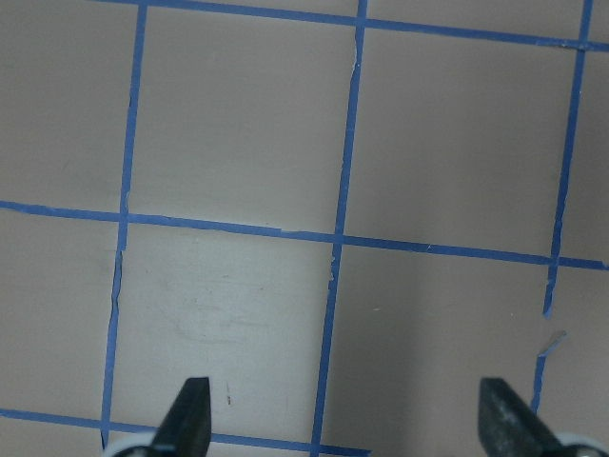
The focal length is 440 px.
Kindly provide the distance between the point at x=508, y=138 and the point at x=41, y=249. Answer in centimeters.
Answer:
54
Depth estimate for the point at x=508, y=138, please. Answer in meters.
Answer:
0.49
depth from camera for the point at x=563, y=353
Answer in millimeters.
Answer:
497
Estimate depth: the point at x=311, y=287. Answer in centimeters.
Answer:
50
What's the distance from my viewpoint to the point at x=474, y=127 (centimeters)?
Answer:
49
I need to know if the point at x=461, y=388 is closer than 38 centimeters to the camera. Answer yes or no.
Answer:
No
